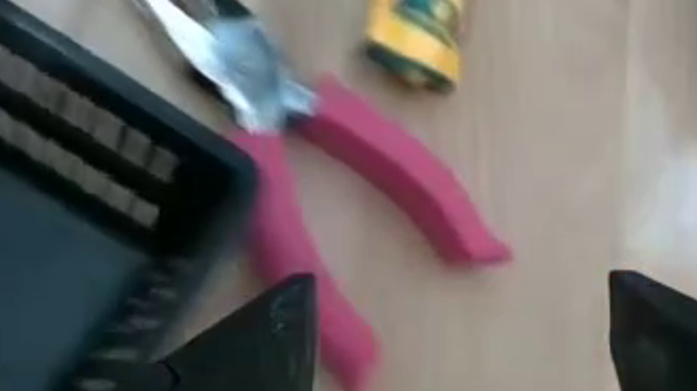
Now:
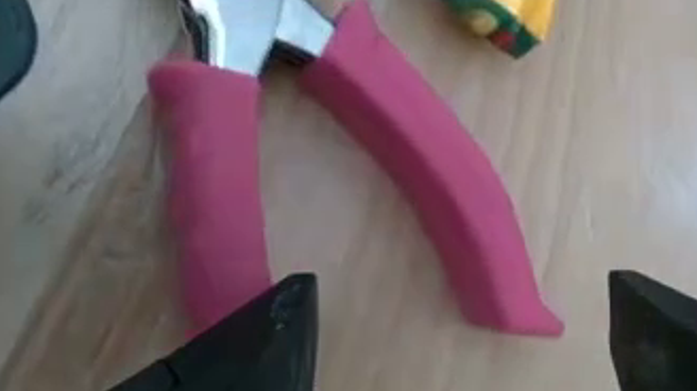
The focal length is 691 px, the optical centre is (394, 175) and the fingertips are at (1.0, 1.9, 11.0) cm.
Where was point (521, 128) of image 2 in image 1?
[458, 141]
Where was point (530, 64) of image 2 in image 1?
[454, 100]
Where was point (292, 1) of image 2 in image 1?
[288, 84]
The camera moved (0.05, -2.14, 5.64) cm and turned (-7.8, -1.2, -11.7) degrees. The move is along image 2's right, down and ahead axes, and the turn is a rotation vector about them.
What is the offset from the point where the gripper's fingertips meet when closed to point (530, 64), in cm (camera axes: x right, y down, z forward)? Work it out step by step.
Same point in image 1: (454, 100)
Lens distortion: small
With the camera's turn undone = (454, 100) rotated by (7.8, 1.2, 11.7) degrees = (494, 19)
Shift in y = 19 - 64 = -45 px
Pixels from centre = 19 - 175 = -156 px
Depth = (focal length × move down - pixels from centre × move ahead) / shift = (691 × (-2.14) - (-156) × 5.64) / (-45) = (-1478.74 - (-879.84)) / (-45) = -598.9 / (-45) = 13.3 cm
Right of the camera = (x - centre x) × depth / focal length = (530 - 394) × 13.3 / 691 = 2.6 cm
Down from the camera = (y - centre y) × depth / focal length = (64 - 175) × 13.3 / 691 = -2.1 cm
From the fingertips = (right, down, depth) - fingertips = (2.6, -2.1, 13.3) - (1.0, 1.9, 11.0) = (1.6, -4.0, 2.3) cm
Between the fingers? no
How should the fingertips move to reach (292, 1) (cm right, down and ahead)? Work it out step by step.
Same point in image 1: (288, 84)
Lens distortion: small
With the camera's turn undone = (288, 84) rotated by (7.8, 1.2, 11.7) degrees = (331, -32)
Shift in x = 331 - 292 = 39 px
Pixels from centre = 331 - 394 = -63 px
Depth = (focal length × move right - pixels from centre × move ahead) / shift = (691 × 0.05 - (-63) × 5.64) / 39 = (34.55 - (-355.32)) / 39 = 389.87 / 39 = 10.0 cm
Right of the camera = (x - centre x) × depth / focal length = (292 - 394) × 10.0 / 691 = -1.5 cm
Down from the camera = (y - centre y) × depth / focal length = (1 - 175) × 10.0 / 691 = -2.5 cm
From the fingertips = (right, down, depth) - fingertips = (-1.5, -2.5, 10.0) - (1.0, 1.9, 11.0) = (-2.5, -4.4, -1.0) cm
Between the fingers? no
